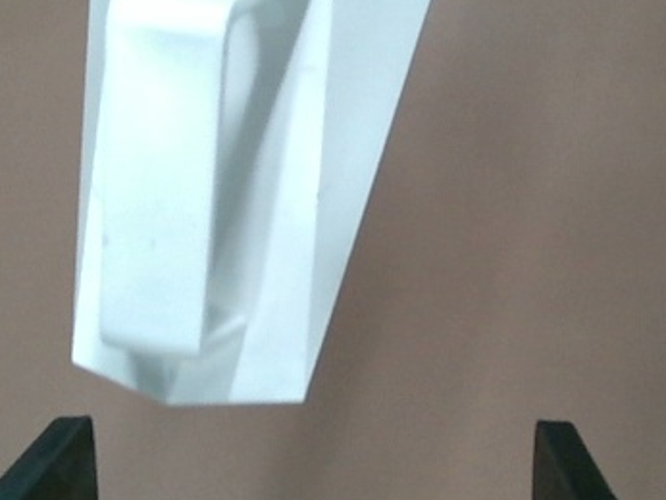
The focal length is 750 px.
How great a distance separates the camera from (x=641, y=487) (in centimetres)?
64.4

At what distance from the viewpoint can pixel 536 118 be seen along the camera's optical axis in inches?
26.93

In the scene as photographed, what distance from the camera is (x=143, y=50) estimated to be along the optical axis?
0.533 feet

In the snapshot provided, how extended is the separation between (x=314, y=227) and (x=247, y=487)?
487mm

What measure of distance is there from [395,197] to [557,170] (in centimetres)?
15.3

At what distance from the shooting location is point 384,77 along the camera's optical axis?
0.684ft

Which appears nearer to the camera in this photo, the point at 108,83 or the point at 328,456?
the point at 108,83

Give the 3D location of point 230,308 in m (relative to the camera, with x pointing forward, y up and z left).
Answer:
(0.193, -0.015, 0.026)

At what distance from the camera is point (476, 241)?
66.7 cm

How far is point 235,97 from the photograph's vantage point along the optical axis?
174 millimetres

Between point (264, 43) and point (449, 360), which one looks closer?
point (264, 43)

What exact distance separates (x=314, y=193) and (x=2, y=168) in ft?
1.81

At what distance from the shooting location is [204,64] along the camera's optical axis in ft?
0.54

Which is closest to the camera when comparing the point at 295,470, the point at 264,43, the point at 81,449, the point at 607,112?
the point at 81,449

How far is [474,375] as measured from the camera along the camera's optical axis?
651mm

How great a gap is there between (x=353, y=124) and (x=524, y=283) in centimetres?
49.6

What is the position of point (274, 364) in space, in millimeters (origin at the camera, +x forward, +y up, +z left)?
(198, -29, 15)

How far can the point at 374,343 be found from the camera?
65.2cm

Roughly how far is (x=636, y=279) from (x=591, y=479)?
0.59 metres

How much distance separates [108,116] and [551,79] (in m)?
0.60

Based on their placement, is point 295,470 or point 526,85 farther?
point 526,85

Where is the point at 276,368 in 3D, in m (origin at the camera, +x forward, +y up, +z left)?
(0.198, -0.030, 0.015)

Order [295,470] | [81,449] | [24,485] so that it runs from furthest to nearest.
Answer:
1. [295,470]
2. [81,449]
3. [24,485]
